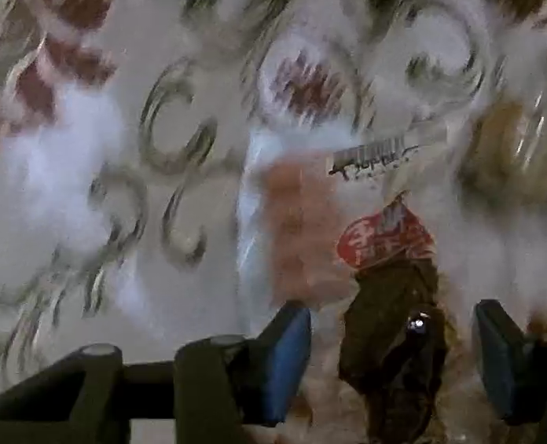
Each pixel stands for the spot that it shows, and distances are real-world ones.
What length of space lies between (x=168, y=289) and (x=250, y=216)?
0.152ft

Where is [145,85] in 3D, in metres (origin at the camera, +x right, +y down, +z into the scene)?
(-0.069, -0.070, 0.295)

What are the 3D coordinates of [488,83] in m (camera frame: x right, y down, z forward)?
(0.103, -0.067, 0.263)

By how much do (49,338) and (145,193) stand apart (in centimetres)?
8.2

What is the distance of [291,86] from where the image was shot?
27.8 centimetres

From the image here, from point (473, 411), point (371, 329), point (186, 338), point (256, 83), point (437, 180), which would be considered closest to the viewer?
point (371, 329)

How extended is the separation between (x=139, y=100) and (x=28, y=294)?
0.386ft

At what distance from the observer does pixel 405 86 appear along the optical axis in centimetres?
26.1

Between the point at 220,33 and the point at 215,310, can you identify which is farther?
the point at 220,33

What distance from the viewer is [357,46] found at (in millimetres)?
290

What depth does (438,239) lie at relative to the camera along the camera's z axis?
25.5cm

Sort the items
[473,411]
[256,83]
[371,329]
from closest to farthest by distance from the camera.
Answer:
[371,329]
[473,411]
[256,83]

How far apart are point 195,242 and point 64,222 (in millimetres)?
61

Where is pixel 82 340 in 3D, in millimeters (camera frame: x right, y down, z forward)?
(-77, 47, 221)

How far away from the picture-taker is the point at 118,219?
0.849 feet

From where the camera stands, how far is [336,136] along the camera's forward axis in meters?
0.26

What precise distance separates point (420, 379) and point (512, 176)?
14.7 centimetres

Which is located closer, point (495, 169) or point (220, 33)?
point (495, 169)

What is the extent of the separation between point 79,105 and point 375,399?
21.1 cm

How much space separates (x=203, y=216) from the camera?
254 millimetres

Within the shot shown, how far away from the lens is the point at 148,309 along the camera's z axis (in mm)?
235

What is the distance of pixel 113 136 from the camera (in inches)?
11.14

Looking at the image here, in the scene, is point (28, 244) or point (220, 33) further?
point (220, 33)
